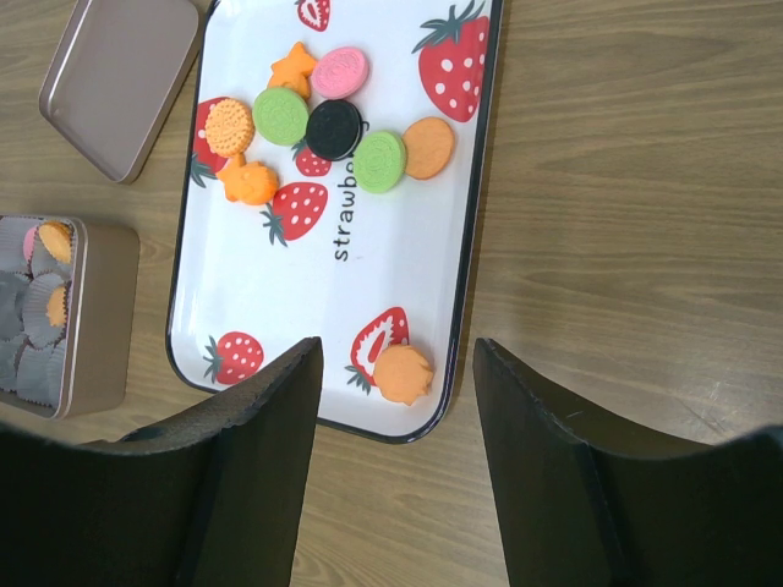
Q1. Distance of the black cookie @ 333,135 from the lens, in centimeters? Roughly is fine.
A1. About 36 cm

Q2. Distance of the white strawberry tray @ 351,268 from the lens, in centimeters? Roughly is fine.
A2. About 36 cm

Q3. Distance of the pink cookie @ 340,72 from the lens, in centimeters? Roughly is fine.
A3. About 36 cm

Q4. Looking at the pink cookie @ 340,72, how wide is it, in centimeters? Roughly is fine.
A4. About 4 cm

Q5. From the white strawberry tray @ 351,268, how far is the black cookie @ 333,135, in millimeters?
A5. About 101 mm

